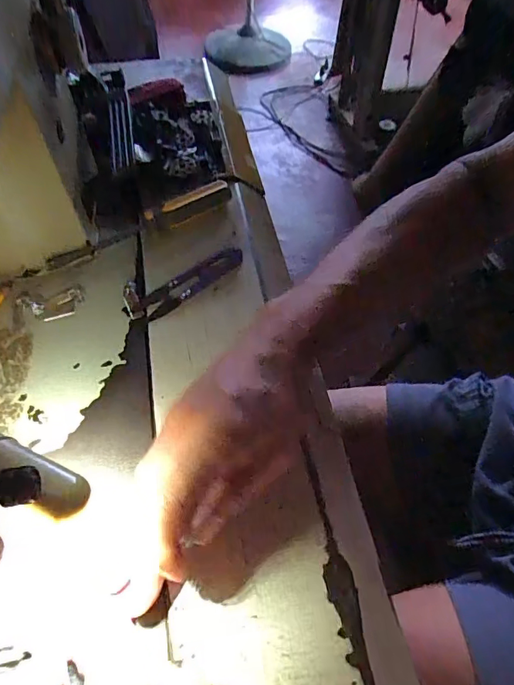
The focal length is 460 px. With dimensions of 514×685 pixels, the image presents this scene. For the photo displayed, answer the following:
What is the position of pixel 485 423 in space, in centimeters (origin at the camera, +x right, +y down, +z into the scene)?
(23.2, 8.2, 46.5)

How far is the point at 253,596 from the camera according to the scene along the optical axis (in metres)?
0.24

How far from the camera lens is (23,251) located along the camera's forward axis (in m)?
0.40

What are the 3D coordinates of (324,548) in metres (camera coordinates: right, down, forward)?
(0.038, 0.116, 0.258)

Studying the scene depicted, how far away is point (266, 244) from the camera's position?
15.68 inches

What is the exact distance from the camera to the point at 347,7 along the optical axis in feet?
5.91

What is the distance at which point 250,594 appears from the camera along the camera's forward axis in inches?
9.60

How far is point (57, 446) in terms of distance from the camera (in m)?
0.29

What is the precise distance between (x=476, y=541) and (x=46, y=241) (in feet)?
1.54

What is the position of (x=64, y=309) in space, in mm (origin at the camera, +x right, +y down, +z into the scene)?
(-150, -25, 356)

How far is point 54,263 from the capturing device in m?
0.37

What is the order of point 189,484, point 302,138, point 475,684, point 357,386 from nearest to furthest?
1. point 189,484
2. point 475,684
3. point 357,386
4. point 302,138

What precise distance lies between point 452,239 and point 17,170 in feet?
1.11

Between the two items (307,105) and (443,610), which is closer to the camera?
(443,610)

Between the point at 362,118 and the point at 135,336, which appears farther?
the point at 362,118

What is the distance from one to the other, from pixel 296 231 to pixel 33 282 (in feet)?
4.16

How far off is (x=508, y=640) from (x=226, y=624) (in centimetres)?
26.0

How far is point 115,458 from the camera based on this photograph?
0.29 metres

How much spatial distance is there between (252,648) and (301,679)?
0.03m

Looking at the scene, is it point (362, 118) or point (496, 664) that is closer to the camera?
point (496, 664)

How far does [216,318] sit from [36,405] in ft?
0.45

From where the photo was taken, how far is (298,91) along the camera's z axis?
2150mm

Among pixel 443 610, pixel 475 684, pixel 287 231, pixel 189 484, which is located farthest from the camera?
pixel 287 231
